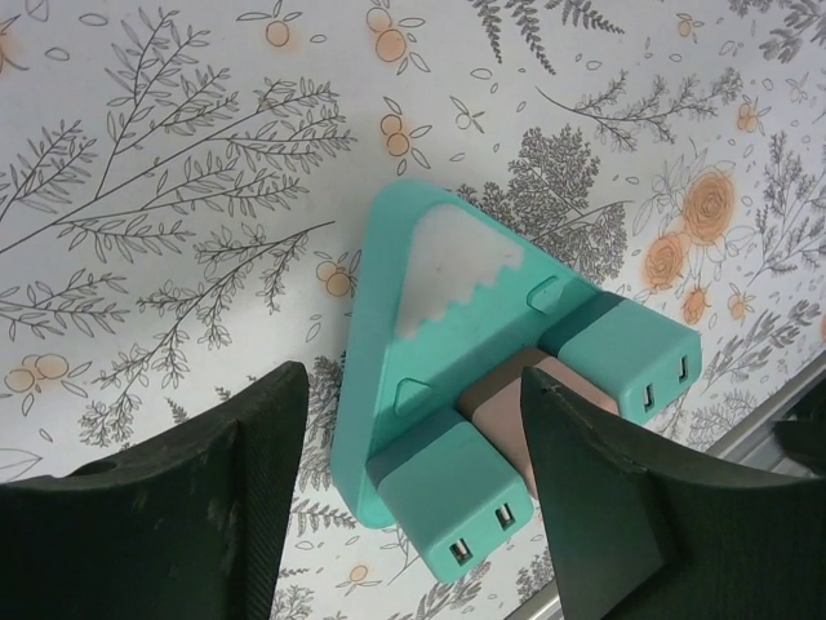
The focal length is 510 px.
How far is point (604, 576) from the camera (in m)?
0.08
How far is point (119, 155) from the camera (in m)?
0.17
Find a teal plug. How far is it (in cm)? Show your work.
Position in the image: (457, 497)
Edge pixels: (409, 431), (494, 548)
Size in pixels = √((494 − 409)² + (548 − 431)²) = 145 px
Physical size ≈ 4.8 cm
Depth = focal length × physical size / size in pixels = 510 × 4.8 / 145 = 16.9 cm
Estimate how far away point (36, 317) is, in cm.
17.0
